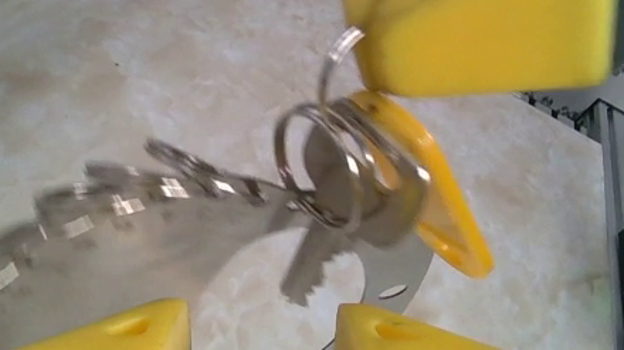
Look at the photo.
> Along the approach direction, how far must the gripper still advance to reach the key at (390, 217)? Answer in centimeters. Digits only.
1.2
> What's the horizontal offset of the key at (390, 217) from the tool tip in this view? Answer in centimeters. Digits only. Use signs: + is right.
+2.2
